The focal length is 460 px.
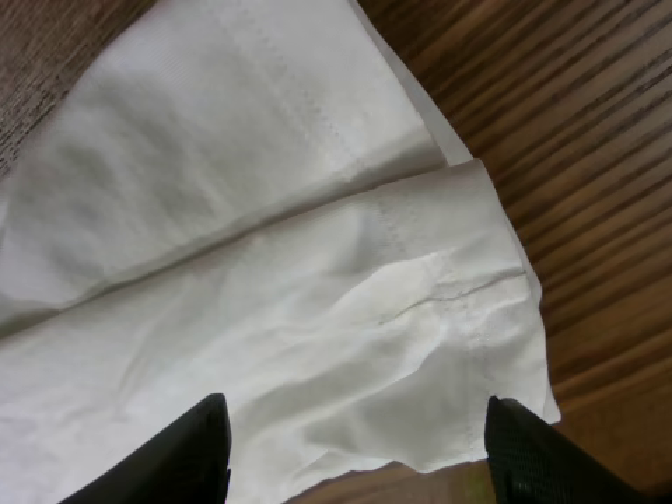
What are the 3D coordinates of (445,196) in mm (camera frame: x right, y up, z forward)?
(31, 15, 125)

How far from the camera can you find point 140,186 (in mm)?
137

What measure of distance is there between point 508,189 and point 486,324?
0.045 metres

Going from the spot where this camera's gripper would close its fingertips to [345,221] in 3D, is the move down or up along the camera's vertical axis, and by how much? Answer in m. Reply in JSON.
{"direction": "up", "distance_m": 0.043}

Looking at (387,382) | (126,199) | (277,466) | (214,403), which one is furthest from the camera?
(277,466)

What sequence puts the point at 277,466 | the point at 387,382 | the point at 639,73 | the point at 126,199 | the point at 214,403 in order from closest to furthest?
the point at 214,403, the point at 639,73, the point at 126,199, the point at 387,382, the point at 277,466

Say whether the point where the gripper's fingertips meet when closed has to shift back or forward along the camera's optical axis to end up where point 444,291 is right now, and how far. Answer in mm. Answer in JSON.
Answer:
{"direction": "forward", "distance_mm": 46}

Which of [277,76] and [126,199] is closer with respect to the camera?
[277,76]

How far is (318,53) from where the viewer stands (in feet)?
0.369

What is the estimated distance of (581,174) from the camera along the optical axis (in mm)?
126

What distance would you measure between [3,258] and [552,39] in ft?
0.579

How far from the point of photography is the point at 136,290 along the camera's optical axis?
0.156 m

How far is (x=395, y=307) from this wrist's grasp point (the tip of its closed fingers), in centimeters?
5.6

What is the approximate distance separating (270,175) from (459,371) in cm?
9.3

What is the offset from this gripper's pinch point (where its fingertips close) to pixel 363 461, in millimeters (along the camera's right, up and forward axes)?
(5, -50, 88)

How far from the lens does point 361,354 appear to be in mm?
160

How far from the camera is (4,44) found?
0.124 m

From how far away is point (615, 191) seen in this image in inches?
5.00

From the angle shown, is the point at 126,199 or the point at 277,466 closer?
the point at 126,199

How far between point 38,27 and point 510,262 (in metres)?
0.144

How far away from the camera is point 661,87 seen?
111mm

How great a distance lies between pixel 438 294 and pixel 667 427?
0.125m

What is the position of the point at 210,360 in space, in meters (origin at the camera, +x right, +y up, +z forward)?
(-0.045, -0.039, 0.167)

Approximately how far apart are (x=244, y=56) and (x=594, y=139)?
96mm

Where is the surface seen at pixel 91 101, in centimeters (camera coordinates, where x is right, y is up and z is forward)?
(-6.5, 4.0, 12.6)

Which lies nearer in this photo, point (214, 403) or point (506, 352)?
point (214, 403)

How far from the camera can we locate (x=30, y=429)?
19.8 cm
